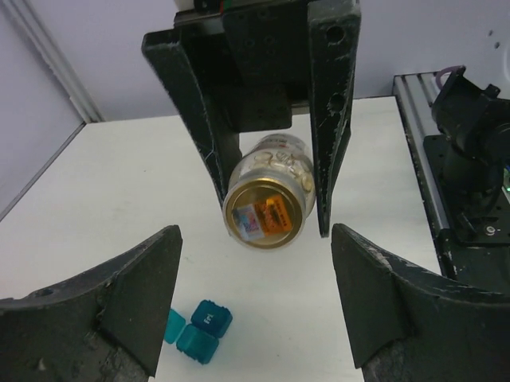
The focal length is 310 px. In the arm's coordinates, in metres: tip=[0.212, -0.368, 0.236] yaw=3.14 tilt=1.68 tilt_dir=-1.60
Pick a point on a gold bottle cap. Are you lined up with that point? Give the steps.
Gold bottle cap: at (263, 207)
Where the gripper would land, going straight down: (255, 231)
Error right in the picture ≈ 0.006 m
Error up in the picture ≈ 0.005 m
Picture right, in the arm's axes = (cos(yaw), sin(yaw)) = (cos(3.14), sin(3.14)) = (-1.000, 0.002)
Picture up, in the arm's axes = (-sin(yaw), cos(yaw)) = (-0.002, -1.000)
Move = error right × picture right + error up × picture up = 0.006 × (-1.000, 0.002) + 0.005 × (-0.002, -1.000) = (-0.006, -0.005) m
New position = tip + move = (0.212, -0.368) + (-0.006, -0.005) = (0.206, -0.373) m
Length of the move = √((-0.006)² + (-0.005)²) = 0.008 m
Lined up (within 0.02 m)? 0.008 < 0.02, so yes
